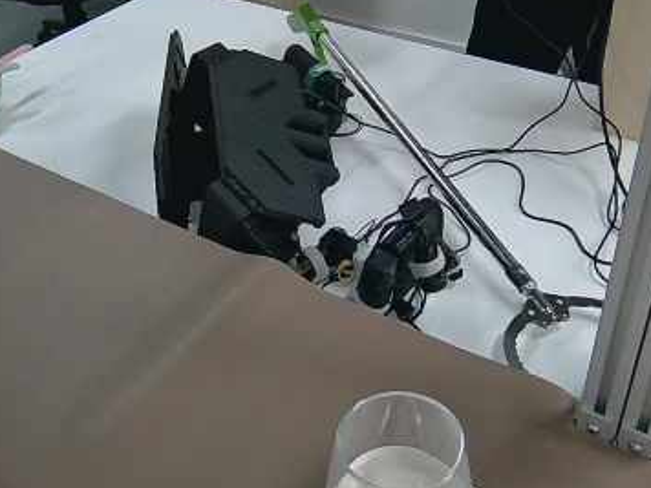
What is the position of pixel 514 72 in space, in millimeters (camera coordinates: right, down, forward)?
(302, -274, 1363)

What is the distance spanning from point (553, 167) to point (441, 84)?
27.2 centimetres

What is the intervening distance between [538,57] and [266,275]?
967 mm

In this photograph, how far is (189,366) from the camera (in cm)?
72.7

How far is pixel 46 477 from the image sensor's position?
0.640 m

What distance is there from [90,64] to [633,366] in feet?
3.668

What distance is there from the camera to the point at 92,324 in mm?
774

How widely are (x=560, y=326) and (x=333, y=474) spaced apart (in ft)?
1.733

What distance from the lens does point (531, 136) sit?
3.951ft

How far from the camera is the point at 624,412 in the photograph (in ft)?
2.033

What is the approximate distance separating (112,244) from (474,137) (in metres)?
0.567

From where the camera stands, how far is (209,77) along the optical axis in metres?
0.968

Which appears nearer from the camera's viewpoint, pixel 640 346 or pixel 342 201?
pixel 640 346

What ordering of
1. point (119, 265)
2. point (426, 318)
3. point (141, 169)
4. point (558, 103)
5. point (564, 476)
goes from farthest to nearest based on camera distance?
1. point (558, 103)
2. point (141, 169)
3. point (426, 318)
4. point (119, 265)
5. point (564, 476)

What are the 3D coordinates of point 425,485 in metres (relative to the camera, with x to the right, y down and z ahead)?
(0.050, 0.120, 0.418)

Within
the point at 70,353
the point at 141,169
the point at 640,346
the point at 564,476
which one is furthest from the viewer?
the point at 141,169

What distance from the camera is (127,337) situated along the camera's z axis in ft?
2.491

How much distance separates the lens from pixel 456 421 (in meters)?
0.418

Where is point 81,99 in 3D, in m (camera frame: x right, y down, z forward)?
(-0.386, -0.229, 1.340)

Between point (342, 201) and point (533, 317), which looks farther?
point (342, 201)

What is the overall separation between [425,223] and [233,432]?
30.9cm

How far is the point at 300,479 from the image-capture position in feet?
2.066

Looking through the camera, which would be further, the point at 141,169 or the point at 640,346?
the point at 141,169
